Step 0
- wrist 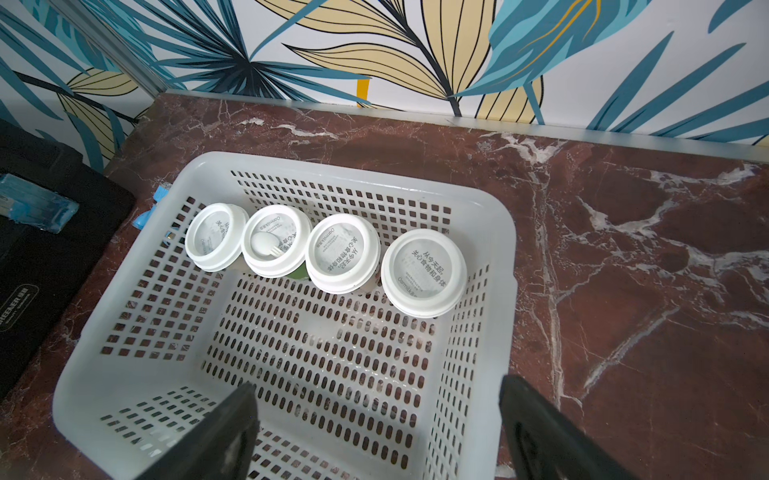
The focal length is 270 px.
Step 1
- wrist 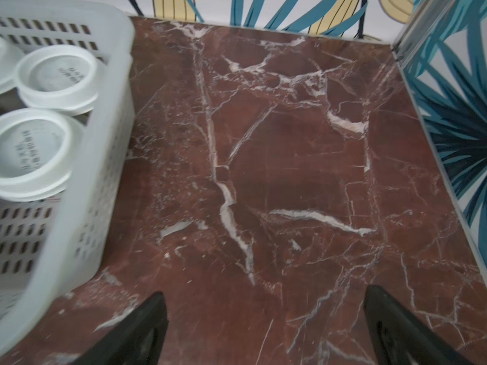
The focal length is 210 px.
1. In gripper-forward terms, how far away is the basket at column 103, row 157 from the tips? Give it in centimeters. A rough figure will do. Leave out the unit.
7
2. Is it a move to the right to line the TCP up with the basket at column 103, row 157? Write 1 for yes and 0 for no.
0
